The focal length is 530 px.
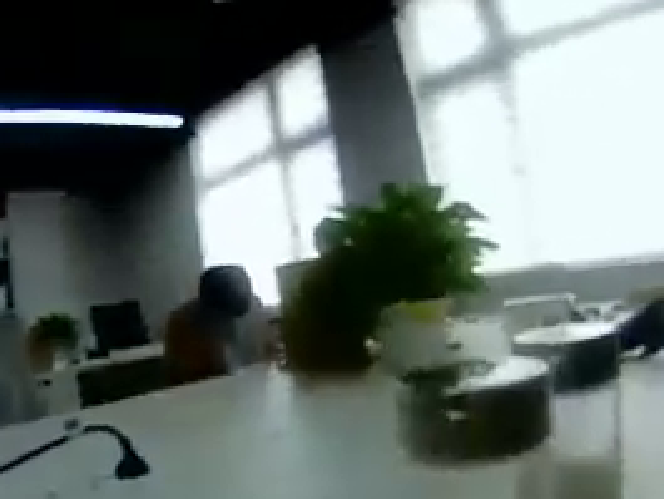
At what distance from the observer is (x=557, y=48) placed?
233.4 cm

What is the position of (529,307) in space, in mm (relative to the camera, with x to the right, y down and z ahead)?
(434, 114, 1087)

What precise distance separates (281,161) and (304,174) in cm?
25.4

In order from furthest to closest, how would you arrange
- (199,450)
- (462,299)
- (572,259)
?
1. (572,259)
2. (462,299)
3. (199,450)

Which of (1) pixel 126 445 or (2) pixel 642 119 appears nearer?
(1) pixel 126 445

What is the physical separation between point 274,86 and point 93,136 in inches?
84.99

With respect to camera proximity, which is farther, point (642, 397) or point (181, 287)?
point (181, 287)

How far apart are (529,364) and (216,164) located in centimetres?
434.9

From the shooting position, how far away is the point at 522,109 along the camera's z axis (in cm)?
249.7

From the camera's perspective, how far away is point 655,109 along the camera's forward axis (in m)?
2.014

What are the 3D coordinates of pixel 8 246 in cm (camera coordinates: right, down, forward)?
(-320.0, -13.4, 453.0)

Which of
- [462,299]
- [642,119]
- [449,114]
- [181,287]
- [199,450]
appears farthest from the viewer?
[181,287]

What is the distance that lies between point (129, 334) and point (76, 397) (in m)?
0.817

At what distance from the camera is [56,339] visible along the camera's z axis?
281.8 centimetres

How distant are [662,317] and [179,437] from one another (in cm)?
73.3

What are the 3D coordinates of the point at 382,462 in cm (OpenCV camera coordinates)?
(4.8, 19.2, 44.8)

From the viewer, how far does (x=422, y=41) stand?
2896mm

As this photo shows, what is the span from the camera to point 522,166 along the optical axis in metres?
2.512

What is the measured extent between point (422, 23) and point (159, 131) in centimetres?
307.7

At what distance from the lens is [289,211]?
12.192 ft

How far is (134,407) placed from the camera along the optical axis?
3.044 feet

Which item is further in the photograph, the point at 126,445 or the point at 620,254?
the point at 620,254

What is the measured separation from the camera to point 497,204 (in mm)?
2623
